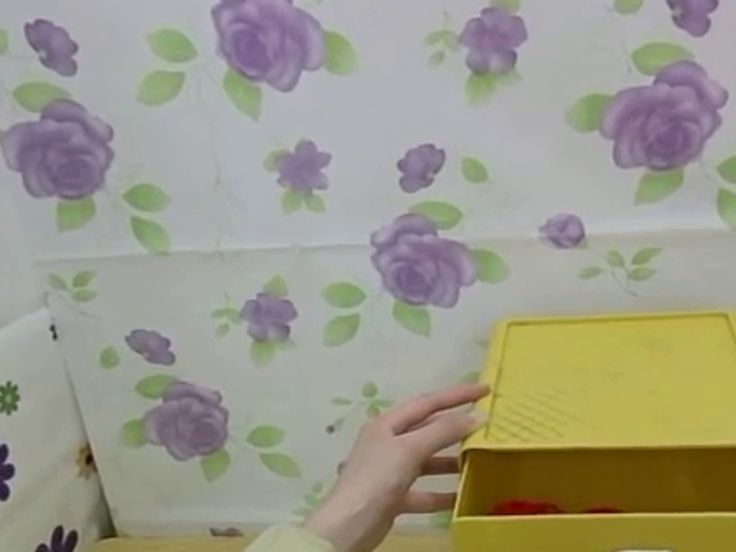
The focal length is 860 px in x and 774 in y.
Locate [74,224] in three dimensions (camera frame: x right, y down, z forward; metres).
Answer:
(-0.230, -0.042, 0.714)

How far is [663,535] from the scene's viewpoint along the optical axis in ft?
1.316

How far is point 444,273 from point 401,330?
6.5cm

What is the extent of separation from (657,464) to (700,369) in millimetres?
75

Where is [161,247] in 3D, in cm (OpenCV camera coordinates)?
(-16.4, -2.3, 71.8)

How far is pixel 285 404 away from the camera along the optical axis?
0.745 metres

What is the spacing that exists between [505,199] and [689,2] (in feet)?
0.627

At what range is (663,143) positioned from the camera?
63.7cm

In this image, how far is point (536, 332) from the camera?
636 mm

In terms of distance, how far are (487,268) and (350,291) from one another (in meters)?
0.114

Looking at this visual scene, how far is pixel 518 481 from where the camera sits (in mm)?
556

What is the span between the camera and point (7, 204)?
27.14 inches

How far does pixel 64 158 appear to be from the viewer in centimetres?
69.9

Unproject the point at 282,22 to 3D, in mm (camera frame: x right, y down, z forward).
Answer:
(-59, -198, 663)

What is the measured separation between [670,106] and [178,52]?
1.172ft

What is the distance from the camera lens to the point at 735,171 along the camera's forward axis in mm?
636

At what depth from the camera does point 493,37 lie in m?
0.640
